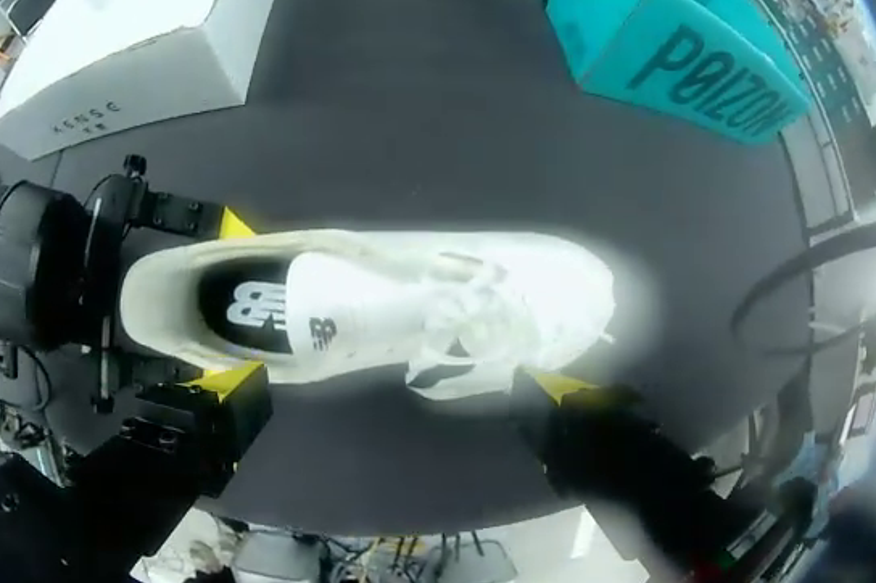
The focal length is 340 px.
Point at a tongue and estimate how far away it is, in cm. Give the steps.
Position in the image: (353, 318)
Edges: (287, 314), (425, 314)
Size in pixels = 425 - 287 = 138 px
Physical size ≈ 6.4 cm
Depth = focal length * physical size / size in pixels = 340 * 6.4 / 138 = 15.8 cm
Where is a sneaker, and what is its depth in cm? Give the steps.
Position in the image: (467, 310)
Edges: (367, 367), (368, 232)
Size in pixels = sqrt((368 - 367)^2 + (367 - 232)^2) = 135 px
Physical size ≈ 6.7 cm
Depth = focal length * physical size / size in pixels = 340 * 6.7 / 135 = 16.9 cm
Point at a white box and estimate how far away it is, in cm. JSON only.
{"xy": [150, 39], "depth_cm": 16.9}
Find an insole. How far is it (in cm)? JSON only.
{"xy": [242, 293], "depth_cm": 19.3}
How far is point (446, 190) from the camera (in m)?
0.25
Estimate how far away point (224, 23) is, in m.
0.20
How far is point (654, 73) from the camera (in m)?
0.23
